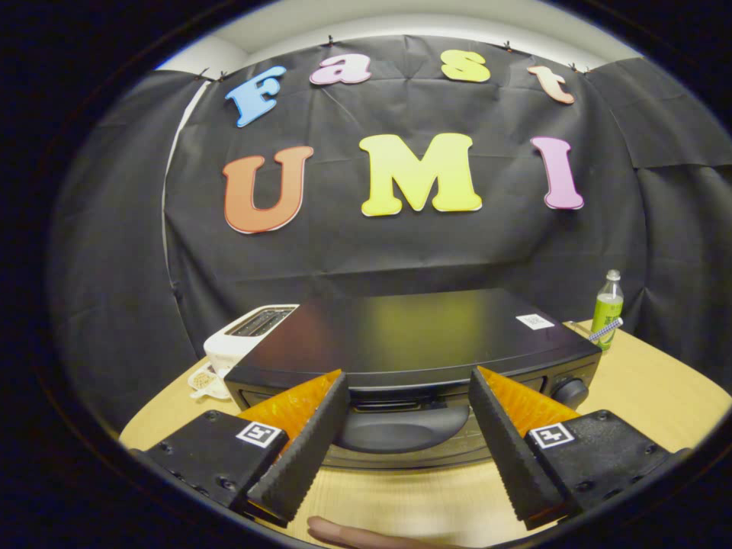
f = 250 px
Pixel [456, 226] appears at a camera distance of 62 cm.
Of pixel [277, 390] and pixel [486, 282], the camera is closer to pixel [277, 390].
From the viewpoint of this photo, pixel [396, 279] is 64 cm away.
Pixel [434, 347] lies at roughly 18 cm from the camera.
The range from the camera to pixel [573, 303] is 57 cm.
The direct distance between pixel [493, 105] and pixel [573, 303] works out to 82 cm.
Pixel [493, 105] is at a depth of 58 cm.
